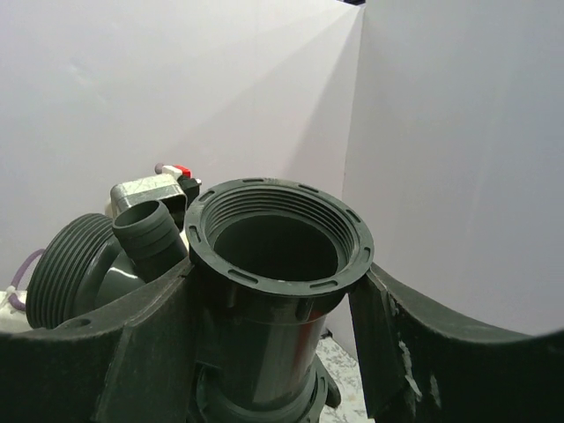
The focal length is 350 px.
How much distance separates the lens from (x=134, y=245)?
135 mm

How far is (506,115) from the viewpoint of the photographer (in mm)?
635

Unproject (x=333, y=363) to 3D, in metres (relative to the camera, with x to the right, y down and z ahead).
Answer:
(0.146, 0.423, 0.986)

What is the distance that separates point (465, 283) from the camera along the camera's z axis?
728mm

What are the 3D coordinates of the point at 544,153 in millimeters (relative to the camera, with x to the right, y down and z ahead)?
(450, -106, 588)

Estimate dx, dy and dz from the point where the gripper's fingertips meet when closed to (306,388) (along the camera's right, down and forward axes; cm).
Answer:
(1.3, 6.6, 2.1)

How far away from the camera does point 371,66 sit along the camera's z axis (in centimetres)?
90.0

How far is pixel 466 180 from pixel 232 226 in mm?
692

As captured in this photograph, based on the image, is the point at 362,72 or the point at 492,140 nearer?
the point at 492,140

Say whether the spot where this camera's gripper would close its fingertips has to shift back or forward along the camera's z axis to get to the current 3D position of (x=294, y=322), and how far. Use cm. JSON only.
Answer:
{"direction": "back", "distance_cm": 3.4}

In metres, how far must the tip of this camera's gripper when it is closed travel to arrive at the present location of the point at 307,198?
0.029

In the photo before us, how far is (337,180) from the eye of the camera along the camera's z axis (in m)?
1.007

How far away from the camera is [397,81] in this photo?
83.3 centimetres

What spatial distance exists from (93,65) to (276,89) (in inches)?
15.42

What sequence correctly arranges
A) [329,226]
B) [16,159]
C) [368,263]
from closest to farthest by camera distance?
1. [368,263]
2. [329,226]
3. [16,159]

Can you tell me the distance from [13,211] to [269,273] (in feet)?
2.263

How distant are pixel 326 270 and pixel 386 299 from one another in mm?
57

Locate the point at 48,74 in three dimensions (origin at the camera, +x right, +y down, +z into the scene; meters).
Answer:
(-0.423, -0.254, 0.618)

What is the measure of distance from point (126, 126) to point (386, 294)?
0.728m

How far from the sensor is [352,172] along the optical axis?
0.992m

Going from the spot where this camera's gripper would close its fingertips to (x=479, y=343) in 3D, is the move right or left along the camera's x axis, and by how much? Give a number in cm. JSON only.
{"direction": "right", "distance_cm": 3.0}

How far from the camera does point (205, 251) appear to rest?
11.3 cm

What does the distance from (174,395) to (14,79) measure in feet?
2.367

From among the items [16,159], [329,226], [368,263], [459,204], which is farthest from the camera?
[459,204]

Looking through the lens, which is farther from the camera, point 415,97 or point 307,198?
point 415,97

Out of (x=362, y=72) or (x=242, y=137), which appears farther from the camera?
(x=362, y=72)

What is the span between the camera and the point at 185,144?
769 mm
